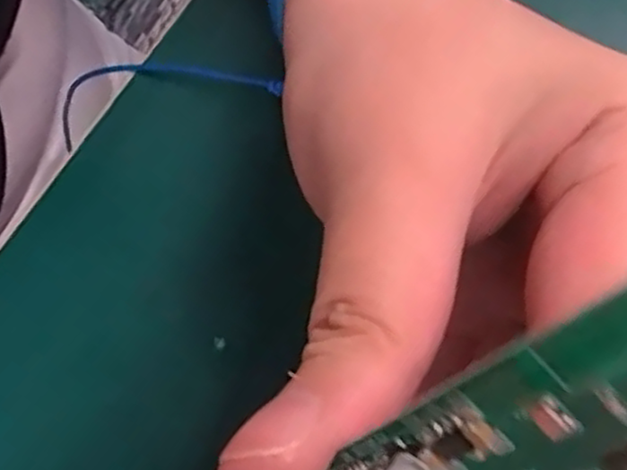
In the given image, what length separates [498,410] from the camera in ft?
0.21

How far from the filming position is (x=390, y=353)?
0.289 feet

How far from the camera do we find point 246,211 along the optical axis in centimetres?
21.7

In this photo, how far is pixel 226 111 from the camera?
0.23m

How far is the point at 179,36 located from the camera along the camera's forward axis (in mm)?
231

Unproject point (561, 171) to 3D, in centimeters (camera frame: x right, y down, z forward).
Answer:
(3.6, -0.9, 9.8)

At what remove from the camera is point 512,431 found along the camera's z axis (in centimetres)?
6.3

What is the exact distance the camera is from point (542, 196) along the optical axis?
0.10 meters

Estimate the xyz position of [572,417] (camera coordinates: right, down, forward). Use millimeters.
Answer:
(22, 16, 58)

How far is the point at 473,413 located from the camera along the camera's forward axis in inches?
2.56

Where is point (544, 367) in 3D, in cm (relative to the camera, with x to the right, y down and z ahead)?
(1.9, 1.1, 5.7)

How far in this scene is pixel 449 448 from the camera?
0.226ft
